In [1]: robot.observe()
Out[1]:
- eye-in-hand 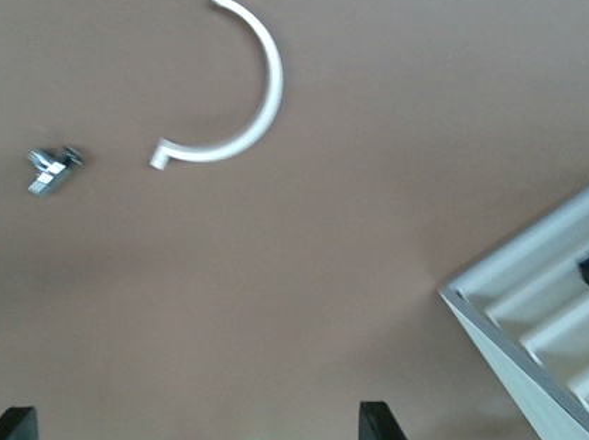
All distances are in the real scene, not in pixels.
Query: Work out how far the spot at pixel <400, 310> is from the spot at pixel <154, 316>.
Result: 29.0 centimeters
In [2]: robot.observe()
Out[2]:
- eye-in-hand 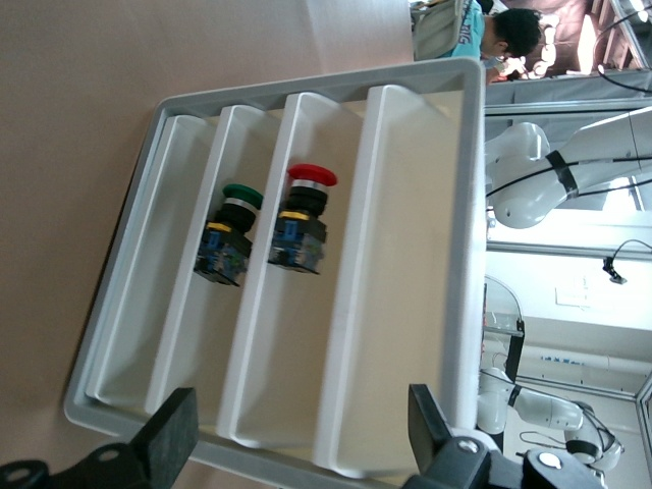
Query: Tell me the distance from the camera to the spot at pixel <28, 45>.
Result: 26.9 centimeters
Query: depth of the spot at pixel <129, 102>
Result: 34.3 centimeters
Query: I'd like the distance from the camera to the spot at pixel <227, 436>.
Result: 24.1 centimeters
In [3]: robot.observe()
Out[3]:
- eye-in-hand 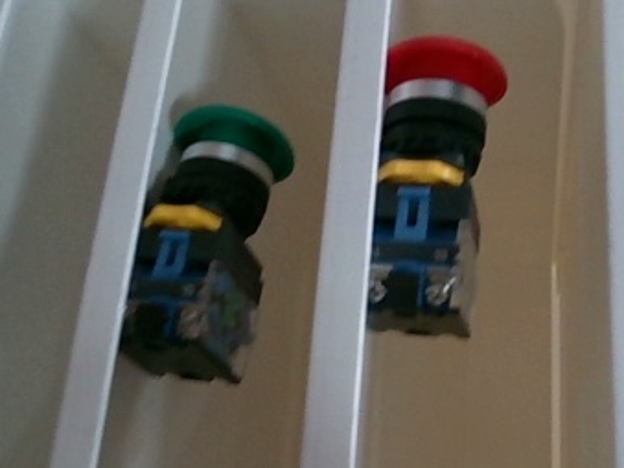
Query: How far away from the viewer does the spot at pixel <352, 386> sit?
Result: 15.4 centimeters
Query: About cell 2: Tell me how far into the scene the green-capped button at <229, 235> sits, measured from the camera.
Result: 29.8 centimeters
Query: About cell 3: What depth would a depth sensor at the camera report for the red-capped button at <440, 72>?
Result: 19.5 centimeters
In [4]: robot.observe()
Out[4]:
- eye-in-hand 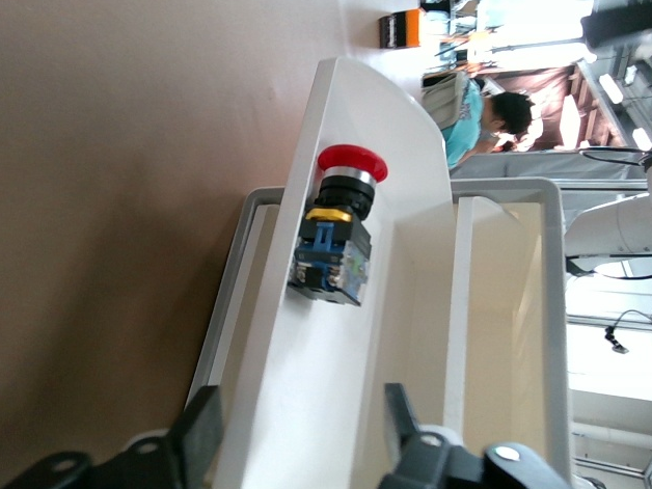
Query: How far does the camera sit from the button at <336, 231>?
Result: 19.4 centimeters
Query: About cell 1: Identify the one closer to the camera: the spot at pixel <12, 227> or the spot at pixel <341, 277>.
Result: The spot at pixel <12, 227>
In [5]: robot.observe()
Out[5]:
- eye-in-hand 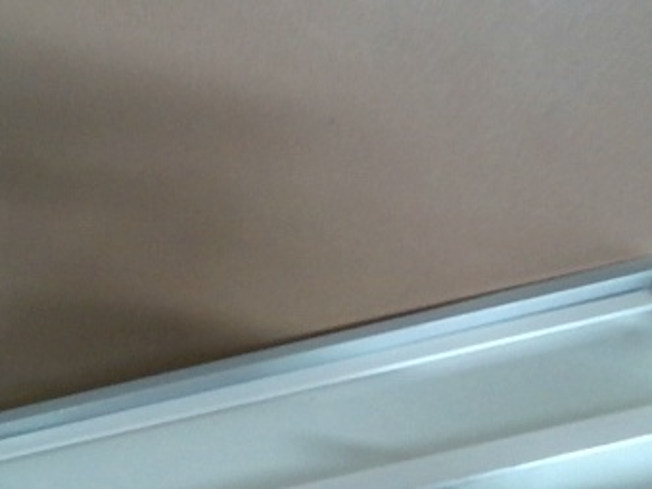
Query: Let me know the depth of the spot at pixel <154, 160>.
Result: 23.4 centimeters
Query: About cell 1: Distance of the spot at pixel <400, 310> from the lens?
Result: 67.2 centimeters
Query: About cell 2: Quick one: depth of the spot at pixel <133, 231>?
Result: 33.1 centimeters
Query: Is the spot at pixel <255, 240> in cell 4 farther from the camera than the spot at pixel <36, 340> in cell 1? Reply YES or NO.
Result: NO
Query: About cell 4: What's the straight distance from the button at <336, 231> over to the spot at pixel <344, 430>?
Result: 15.1 centimeters
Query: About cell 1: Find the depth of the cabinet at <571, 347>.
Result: 51.4 centimeters
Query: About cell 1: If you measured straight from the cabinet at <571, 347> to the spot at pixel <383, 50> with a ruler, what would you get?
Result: 33.0 centimeters
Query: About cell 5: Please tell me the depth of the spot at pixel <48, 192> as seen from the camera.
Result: 23.5 centimeters
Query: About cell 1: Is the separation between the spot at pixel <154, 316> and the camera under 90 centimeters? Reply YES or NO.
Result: YES
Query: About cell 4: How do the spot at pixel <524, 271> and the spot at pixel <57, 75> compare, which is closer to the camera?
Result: The spot at pixel <57, 75>
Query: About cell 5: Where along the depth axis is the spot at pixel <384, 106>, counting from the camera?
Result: 23.3 centimeters
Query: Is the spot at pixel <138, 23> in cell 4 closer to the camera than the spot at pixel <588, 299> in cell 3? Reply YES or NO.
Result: NO
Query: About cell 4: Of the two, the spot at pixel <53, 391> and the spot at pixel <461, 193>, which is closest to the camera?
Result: The spot at pixel <53, 391>
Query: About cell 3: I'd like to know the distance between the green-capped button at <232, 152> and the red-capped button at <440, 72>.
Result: 6.3 centimeters
